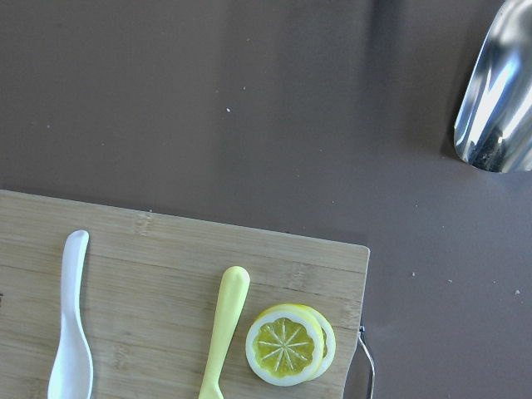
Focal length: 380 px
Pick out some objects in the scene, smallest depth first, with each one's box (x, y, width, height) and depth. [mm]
1. lemon slice: [246, 307, 78, 80]; 292 mm
2. metal scoop: [454, 0, 78, 173]; 294 mm
3. lemon slice: [263, 303, 73, 77]; 296 mm
4. yellow spoon: [199, 266, 51, 133]; 300 mm
5. white spoon: [47, 230, 46, 169]; 308 mm
6. wooden cutting board: [0, 190, 369, 209]; 316 mm

